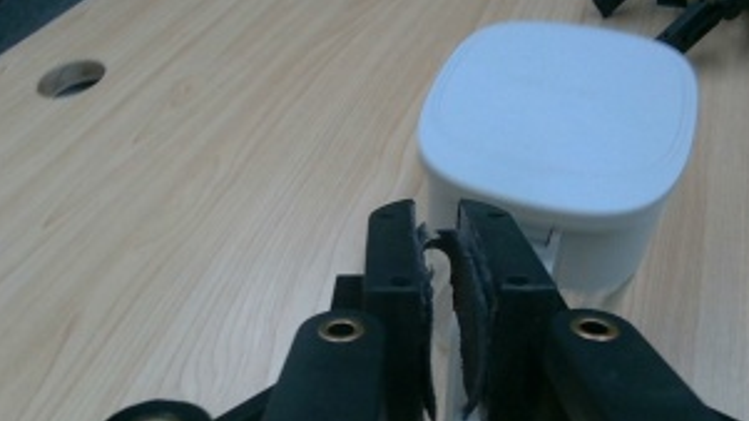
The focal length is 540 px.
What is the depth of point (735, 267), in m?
0.255
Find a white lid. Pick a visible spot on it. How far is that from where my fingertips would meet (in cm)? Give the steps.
Where the fingertips would meet: pixel (446, 264), depth ≈ 11.2 cm
White lid: pixel (561, 108), depth ≈ 15.6 cm
Ahead = object depth - fingertip depth = 15.6 - 11.2 = 4.4 cm
Right of the fingertips ≈ 3.7 cm
Down from the fingertips ≈ -4.4 cm
Distance = √(ahead² + right² + down²) = √(4.4² + 3.7² + (-4.4)²) = 7.2 cm
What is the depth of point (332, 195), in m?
0.304
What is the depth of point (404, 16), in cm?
42.8
